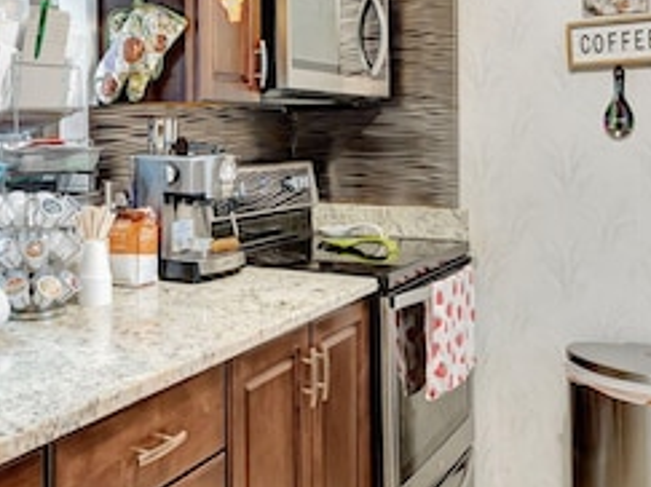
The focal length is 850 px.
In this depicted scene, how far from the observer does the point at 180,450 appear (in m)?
1.49

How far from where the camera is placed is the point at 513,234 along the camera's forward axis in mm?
2922

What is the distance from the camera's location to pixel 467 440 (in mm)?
2949

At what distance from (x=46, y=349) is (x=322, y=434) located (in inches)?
29.0

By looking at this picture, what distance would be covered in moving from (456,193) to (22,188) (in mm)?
1530

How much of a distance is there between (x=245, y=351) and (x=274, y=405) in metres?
0.18

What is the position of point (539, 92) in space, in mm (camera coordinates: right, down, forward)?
(678, -496, 2819)

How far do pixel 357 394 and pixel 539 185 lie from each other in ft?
3.51

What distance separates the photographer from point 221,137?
266cm

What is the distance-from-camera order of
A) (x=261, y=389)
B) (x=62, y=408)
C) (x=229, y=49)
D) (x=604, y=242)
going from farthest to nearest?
(x=604, y=242)
(x=229, y=49)
(x=261, y=389)
(x=62, y=408)

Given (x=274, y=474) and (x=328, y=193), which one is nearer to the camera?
(x=274, y=474)

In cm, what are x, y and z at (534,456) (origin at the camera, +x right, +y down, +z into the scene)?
(66, 67, 301)

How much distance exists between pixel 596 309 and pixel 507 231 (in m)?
0.35

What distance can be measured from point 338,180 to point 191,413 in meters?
1.71

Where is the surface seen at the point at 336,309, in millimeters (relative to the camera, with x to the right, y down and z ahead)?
(17, 144, 2031)

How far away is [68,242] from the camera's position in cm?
180

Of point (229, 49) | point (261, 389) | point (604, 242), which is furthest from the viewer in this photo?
point (604, 242)

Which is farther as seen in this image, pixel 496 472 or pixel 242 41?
pixel 496 472

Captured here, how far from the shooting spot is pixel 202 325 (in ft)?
5.58

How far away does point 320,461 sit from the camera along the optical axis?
6.56ft

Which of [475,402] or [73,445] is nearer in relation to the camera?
[73,445]

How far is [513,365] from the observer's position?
2998 mm

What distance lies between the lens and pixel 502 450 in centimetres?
306
